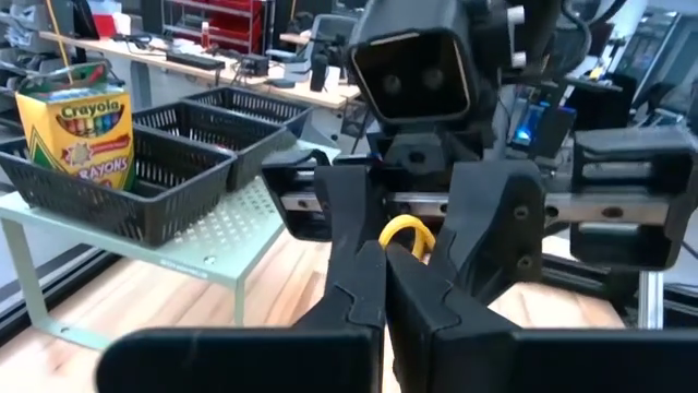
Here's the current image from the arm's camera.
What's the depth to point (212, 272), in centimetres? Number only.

27.1

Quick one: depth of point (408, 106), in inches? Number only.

6.2

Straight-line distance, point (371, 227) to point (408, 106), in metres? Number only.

0.056

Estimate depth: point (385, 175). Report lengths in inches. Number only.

6.7

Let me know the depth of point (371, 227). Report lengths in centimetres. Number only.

15.3

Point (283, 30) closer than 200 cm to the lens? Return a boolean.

false

